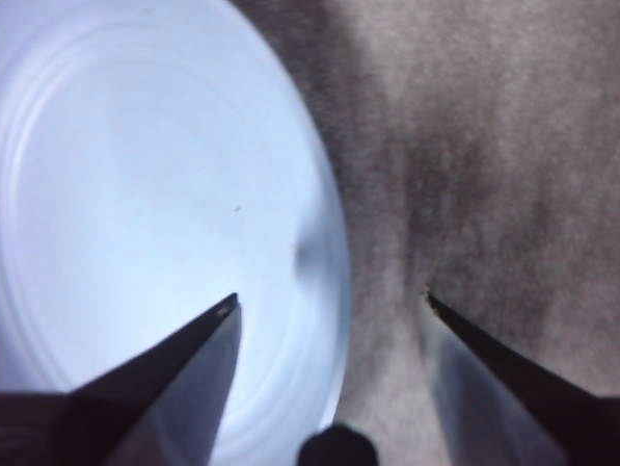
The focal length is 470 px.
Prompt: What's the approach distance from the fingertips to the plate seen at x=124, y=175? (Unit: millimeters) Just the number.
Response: 65

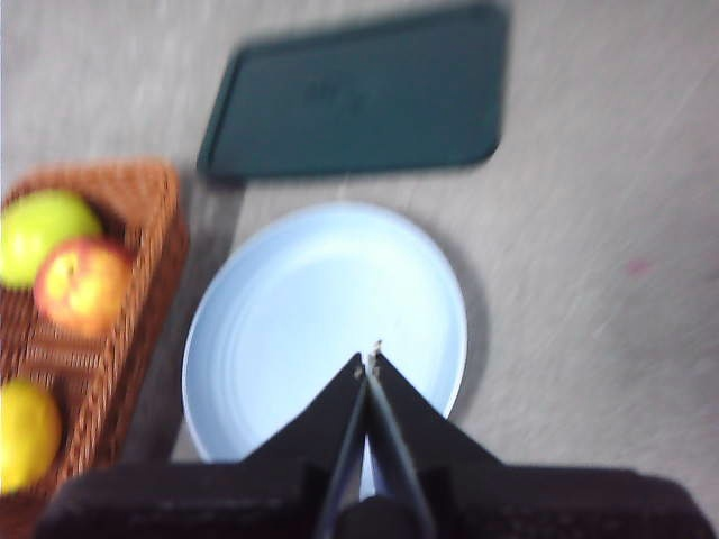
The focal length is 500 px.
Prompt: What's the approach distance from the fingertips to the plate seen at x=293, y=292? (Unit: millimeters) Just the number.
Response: 246

